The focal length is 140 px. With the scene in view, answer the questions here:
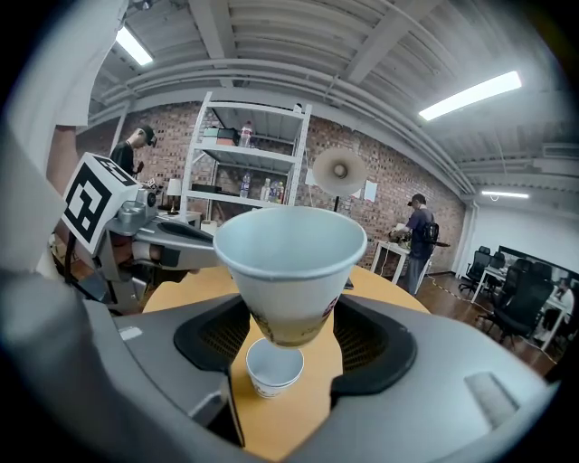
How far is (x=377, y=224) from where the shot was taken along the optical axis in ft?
6.40

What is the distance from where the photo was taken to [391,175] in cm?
183.9

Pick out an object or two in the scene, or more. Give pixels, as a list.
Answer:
- white paper cup (289, 271)

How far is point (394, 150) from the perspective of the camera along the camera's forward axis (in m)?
1.77

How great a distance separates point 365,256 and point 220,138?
7.966 feet

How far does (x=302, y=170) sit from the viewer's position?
167.1cm

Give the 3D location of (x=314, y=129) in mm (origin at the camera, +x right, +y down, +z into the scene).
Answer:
(294, -1322, 1583)

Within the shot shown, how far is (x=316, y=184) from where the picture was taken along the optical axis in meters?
1.73

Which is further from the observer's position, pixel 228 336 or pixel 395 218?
pixel 395 218

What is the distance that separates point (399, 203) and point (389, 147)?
936mm

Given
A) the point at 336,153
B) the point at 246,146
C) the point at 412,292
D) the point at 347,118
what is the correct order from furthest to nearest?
1. the point at 347,118
2. the point at 412,292
3. the point at 246,146
4. the point at 336,153

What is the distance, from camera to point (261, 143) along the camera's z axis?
1529 millimetres

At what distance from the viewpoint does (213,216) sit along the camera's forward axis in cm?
162.5

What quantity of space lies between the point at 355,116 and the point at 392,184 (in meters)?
1.21

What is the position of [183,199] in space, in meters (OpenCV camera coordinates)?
(-0.933, -0.245, 0.966)

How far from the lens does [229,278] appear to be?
0.44 metres

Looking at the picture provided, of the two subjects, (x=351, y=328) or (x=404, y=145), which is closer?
(x=351, y=328)

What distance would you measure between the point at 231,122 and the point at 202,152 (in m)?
0.57
